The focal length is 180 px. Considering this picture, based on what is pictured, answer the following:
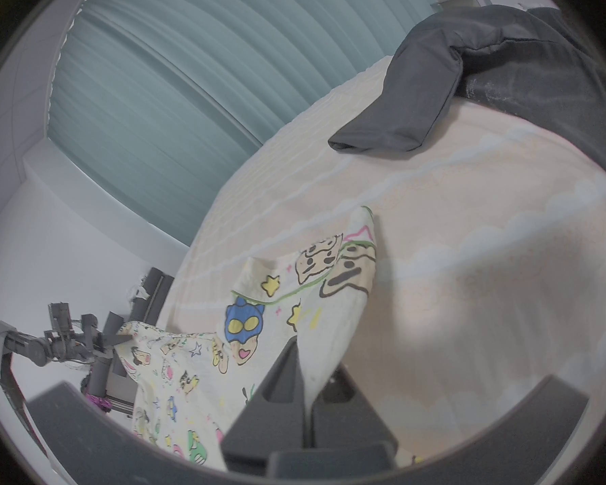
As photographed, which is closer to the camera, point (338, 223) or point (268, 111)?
point (338, 223)

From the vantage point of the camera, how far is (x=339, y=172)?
0.20 meters

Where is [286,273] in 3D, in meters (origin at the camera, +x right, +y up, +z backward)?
(-0.015, -0.027, -0.152)

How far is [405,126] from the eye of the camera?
0.406 ft

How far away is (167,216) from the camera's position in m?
1.69

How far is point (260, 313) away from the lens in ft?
0.47

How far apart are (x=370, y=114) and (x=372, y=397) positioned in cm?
23.4

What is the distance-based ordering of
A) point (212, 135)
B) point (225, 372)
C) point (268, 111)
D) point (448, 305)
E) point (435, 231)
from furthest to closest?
point (212, 135)
point (268, 111)
point (225, 372)
point (435, 231)
point (448, 305)

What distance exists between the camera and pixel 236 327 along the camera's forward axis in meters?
0.13

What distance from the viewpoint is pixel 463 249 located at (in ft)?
0.24

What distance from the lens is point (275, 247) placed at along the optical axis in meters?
0.20

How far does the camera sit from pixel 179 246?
6.249 feet

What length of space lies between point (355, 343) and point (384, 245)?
0.06m

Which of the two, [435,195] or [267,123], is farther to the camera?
[267,123]

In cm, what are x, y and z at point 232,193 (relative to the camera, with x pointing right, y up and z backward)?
(-27.9, 19.4, -65.3)

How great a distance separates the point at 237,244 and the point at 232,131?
3.781ft

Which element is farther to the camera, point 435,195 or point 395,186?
point 395,186

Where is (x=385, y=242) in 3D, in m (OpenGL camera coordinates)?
(0.054, 0.000, -0.110)

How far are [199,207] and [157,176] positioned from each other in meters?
0.53

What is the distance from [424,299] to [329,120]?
1.356 feet

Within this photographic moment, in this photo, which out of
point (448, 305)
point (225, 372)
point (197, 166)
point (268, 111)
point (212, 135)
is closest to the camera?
point (448, 305)

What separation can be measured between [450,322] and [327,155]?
252 millimetres

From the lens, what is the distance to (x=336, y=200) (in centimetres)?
17.2
